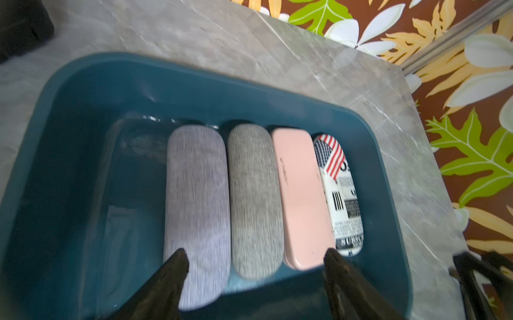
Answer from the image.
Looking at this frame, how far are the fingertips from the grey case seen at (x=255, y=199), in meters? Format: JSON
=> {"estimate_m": 0.097}
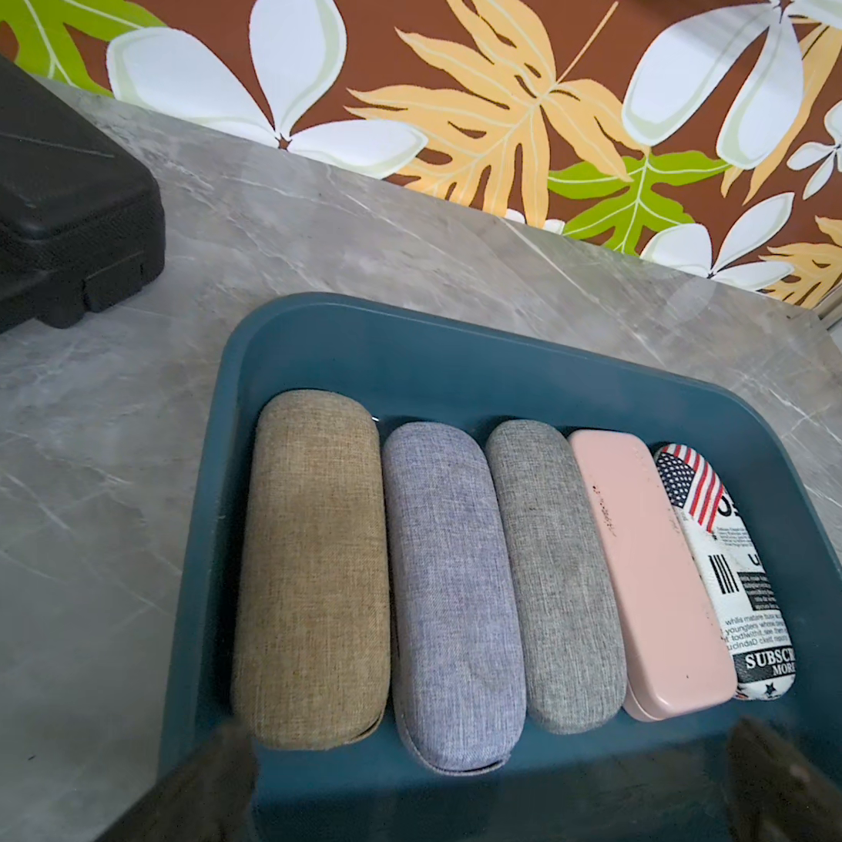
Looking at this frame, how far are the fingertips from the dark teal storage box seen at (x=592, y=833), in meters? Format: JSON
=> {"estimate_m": 0.198}
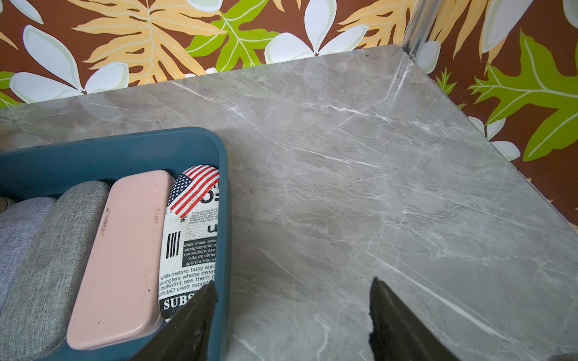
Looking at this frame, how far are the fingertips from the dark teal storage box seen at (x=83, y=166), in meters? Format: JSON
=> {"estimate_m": 0.299}
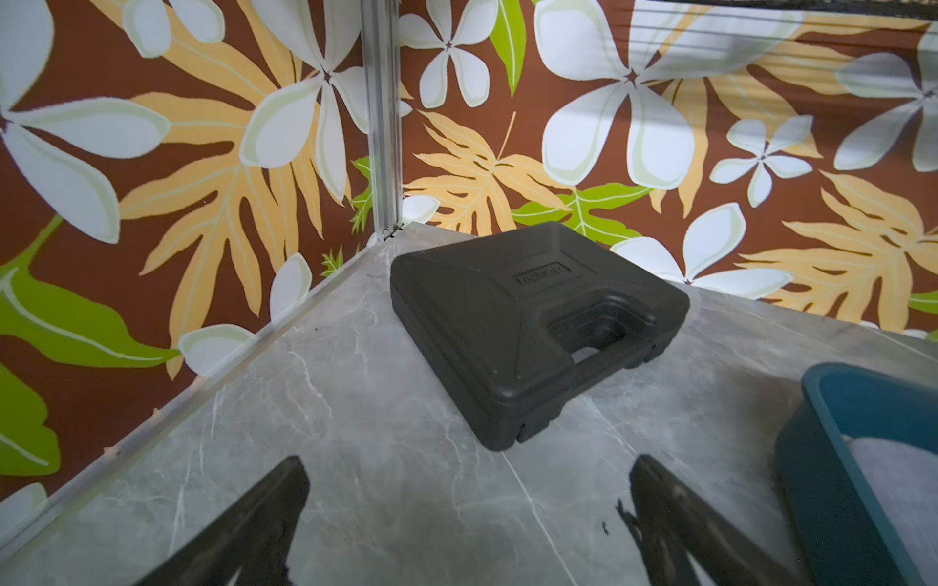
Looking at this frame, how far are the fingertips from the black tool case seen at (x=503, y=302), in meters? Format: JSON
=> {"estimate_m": 0.180}
